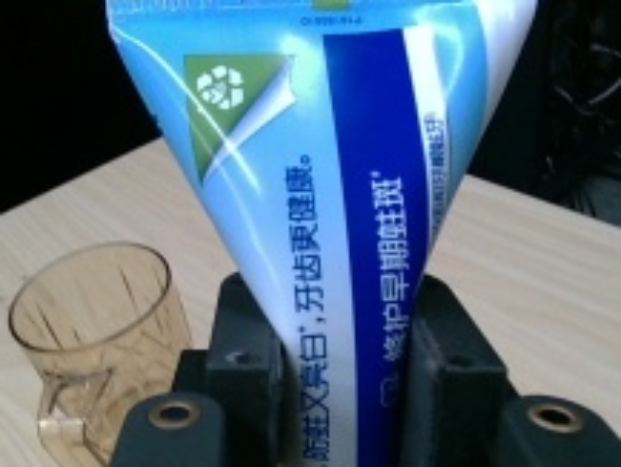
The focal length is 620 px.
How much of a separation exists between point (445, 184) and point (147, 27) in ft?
0.146

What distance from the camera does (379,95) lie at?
0.082 m

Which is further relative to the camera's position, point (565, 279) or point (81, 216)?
point (81, 216)

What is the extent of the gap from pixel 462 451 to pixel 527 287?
335mm

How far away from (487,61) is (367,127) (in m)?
0.020

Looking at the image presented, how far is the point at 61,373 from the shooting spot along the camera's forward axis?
0.832ft

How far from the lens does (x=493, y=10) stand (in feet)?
0.284

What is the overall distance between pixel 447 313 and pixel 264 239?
27mm

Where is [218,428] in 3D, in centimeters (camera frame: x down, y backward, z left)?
(2.1, -6.5, 1.0)

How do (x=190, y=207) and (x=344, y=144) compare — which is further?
(x=190, y=207)

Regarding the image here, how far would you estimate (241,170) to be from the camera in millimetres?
82

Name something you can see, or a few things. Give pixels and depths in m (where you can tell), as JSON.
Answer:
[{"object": "cup", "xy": [90, 339]}, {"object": "tube", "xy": [347, 199], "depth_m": 0.081}]

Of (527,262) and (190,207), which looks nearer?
(527,262)

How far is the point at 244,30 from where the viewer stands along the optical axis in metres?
0.082

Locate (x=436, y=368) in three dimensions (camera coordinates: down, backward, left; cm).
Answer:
(1.6, -7.4, -1.5)

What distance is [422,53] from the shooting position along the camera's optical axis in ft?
0.274

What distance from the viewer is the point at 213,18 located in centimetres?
8.2

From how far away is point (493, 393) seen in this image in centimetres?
7.3
